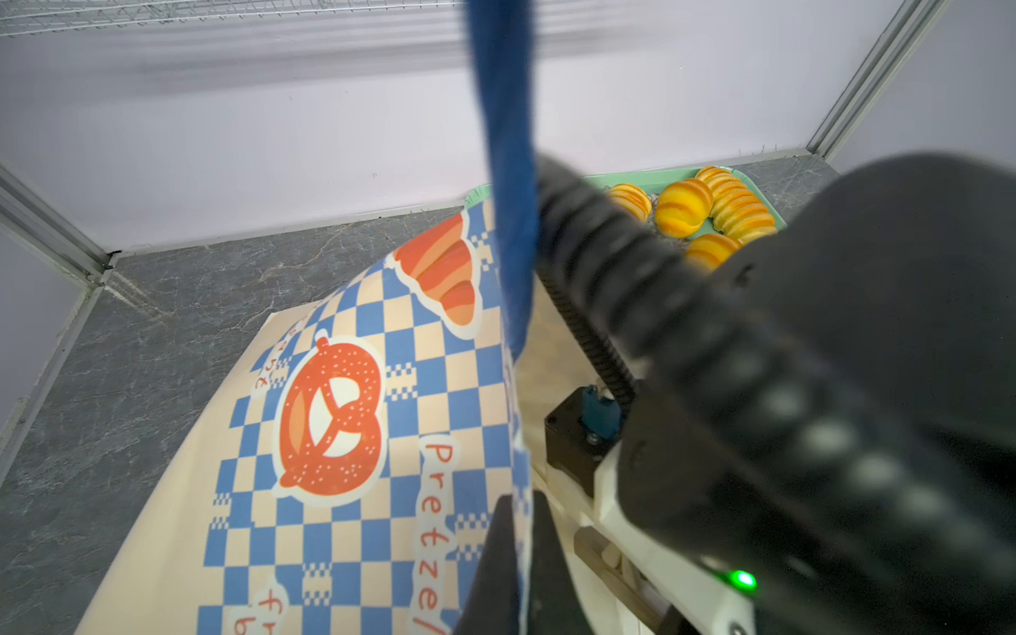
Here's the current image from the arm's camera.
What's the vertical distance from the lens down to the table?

359 mm

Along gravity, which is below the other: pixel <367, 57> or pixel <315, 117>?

pixel <315, 117>

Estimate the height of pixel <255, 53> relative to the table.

191 mm

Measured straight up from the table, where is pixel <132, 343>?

0 mm

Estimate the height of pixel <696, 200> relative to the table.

56 mm

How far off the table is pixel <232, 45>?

199 mm

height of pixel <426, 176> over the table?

31 mm

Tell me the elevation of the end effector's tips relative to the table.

252 mm

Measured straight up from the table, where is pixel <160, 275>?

0 mm

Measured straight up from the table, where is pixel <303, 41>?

197 mm

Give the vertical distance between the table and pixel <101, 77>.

183 mm

